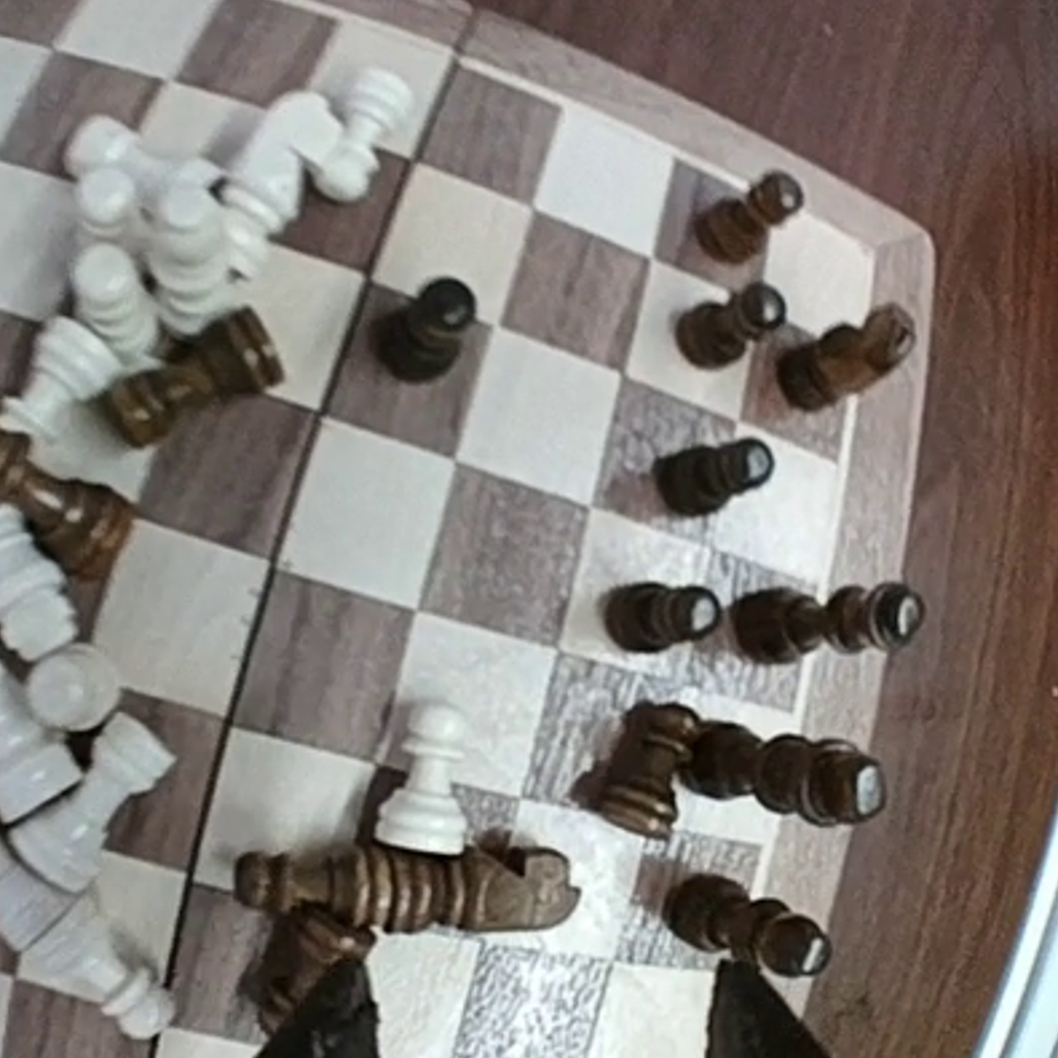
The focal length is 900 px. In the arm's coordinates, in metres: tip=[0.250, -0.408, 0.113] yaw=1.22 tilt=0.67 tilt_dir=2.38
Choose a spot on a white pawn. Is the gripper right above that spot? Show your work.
White pawn: pixel (419, 818)
Where the gripper would land: (439, 893)
Error right in the picture ≈ -0.003 m
Error up in the picture ≈ 0.014 m
Picture right, in the arm's axes = (cos(yaw), sin(yaw)) = (cos(1.22), sin(1.22)) = (0.344, 0.939)
Picture up, in the arm's axes = (-sin(yaw), cos(yaw)) = (-0.939, 0.344)
Move = error right * picture right + error up * picture up = -0.003 * (0.344, 0.939) + 0.014 * (-0.939, 0.344) = (-0.014, 0.002) m
New position = tip + move = (0.250, -0.408) + (-0.014, 0.002) = (0.236, -0.406) m
Distance to move = sqrt((-0.014)^2 + 0.002^2) = 0.014 m
Lined up (within 0.02 m)? 0.014 < 0.02, so yes
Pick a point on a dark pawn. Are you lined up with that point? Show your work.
Dark pawn: pixel (419, 341)
Where the gripper would land: (439, 893)
Error right in the picture ≈ -0.006 m
Error up in the picture ≈ 0.101 m
Picture right, in the arm's axes = (cos(yaw), sin(yaw)) = (cos(1.22), sin(1.22)) = (0.344, 0.939)
Picture up, in the arm's axes = (-sin(yaw), cos(yaw)) = (-0.939, 0.344)
Move = error right * picture right + error up * picture up = -0.006 * (0.344, 0.939) + 0.101 * (-0.939, 0.344) = (-0.097, 0.029) m
New position = tip + move = (0.250, -0.408) + (-0.097, 0.029) = (0.153, -0.379) m
Distance to move = sqrt((-0.097)^2 + 0.029^2) = 0.101 m
Lined up (within 0.02 m)? 0.101 >= 0.02, so no
